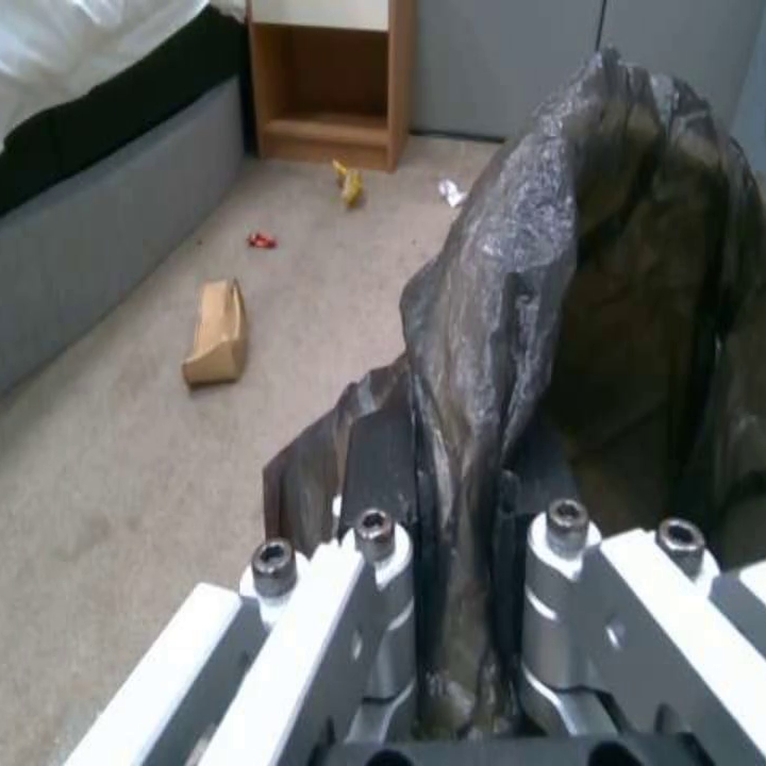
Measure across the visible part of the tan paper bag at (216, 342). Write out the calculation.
True span ≈ 17.7 cm
Edges: (211, 385), (224, 280)
Apparent span = √((224 - 211)² + (385 - 280)²) = 106 px
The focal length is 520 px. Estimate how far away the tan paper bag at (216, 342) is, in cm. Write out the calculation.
Distance from the camera = focal length · true span / apparent span = 520 · 17.7 / 106 = 86.8 cm
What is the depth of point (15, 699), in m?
0.503
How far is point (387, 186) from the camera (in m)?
1.425
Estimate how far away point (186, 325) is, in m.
0.953
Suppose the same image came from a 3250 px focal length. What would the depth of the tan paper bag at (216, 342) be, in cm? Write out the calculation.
Distance from the camera = focal length · true span / apparent span = 3250 · 17.7 / 106 = 542.7 cm
